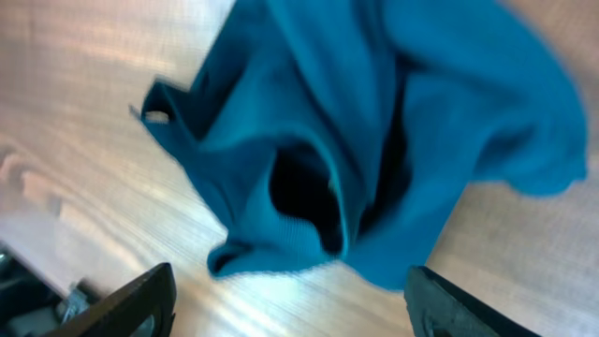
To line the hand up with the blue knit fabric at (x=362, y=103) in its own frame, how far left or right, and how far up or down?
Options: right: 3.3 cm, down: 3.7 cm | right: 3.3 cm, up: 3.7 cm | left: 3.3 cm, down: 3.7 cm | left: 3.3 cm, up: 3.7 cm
right: 3.3 cm, up: 3.7 cm
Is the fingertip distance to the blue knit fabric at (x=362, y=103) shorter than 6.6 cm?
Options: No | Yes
No
